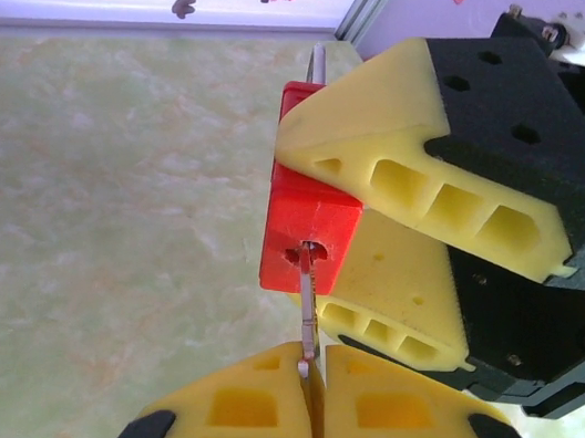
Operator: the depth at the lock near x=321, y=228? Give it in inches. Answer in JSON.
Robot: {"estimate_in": 3.9}
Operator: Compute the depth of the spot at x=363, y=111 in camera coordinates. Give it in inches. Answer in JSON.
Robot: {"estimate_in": 3.4}
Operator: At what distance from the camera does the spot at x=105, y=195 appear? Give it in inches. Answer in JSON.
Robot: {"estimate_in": 16.2}
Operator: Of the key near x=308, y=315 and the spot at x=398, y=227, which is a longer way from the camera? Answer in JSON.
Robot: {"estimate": "spot at x=398, y=227"}
